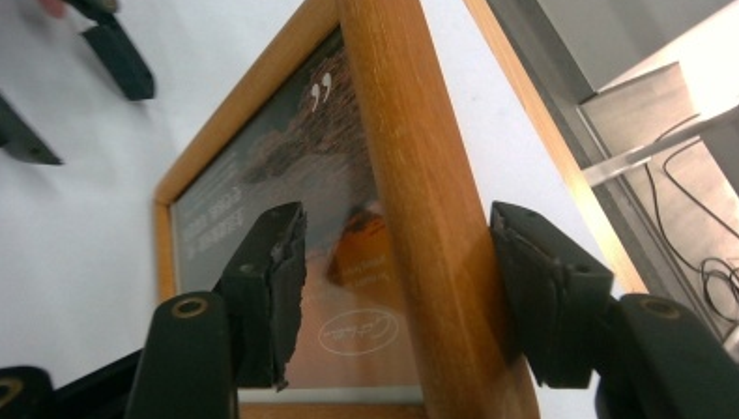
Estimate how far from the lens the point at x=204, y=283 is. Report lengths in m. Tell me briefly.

Roughly 0.18 m from the viewpoint.

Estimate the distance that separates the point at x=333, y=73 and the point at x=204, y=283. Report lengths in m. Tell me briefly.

Estimated: 0.12 m.

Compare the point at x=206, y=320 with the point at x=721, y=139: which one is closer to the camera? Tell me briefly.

The point at x=206, y=320 is nearer the lens.

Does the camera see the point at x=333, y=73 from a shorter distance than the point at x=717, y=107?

yep

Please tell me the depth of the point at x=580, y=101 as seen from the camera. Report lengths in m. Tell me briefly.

The depth is 1.63 m.

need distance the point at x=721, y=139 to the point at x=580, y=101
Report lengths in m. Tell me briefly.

My estimate is 0.47 m.

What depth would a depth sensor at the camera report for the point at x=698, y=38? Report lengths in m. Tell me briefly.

Close to 1.52 m.

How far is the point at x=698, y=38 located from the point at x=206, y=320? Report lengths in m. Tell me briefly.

roughly 2.02 m

